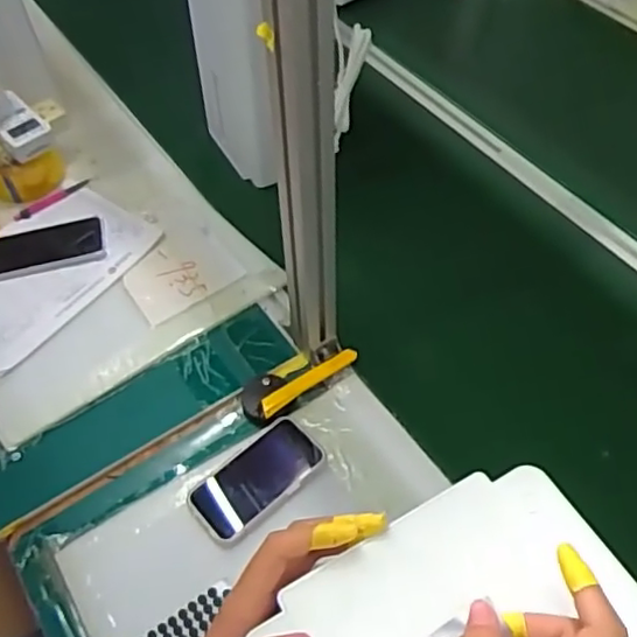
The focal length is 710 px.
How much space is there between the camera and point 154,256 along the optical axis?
3.192 ft

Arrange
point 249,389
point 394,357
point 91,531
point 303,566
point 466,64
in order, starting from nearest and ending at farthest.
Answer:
1. point 303,566
2. point 91,531
3. point 249,389
4. point 394,357
5. point 466,64

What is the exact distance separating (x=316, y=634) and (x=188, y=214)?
0.762 m

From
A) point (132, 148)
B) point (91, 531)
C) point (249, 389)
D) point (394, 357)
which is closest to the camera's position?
point (91, 531)

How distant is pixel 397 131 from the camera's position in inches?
42.07

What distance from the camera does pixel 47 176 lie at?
106.0 centimetres

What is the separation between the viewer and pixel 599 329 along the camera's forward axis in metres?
0.918

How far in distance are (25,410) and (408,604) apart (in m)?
0.617

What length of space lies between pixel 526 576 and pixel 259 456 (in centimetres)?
45.3

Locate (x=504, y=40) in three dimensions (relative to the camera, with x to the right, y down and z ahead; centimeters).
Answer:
(35.1, -52.5, 134.1)

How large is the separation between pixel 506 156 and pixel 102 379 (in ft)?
2.233

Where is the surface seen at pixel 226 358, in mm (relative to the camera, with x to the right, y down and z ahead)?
(-115, 51, 886)

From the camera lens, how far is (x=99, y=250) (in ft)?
3.228

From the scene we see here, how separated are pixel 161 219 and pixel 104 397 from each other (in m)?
0.296

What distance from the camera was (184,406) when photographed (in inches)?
33.33

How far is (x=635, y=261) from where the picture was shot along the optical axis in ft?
3.075

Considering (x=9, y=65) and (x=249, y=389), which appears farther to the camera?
(x=9, y=65)

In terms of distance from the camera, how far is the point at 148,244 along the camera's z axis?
98.4 cm

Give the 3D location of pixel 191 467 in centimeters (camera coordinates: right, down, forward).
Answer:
(-14.4, 16.9, 79.9)

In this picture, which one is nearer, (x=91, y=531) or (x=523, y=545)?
(x=523, y=545)

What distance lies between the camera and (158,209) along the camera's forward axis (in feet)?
3.405

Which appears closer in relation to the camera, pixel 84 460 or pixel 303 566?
pixel 303 566

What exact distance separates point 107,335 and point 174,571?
0.323 metres
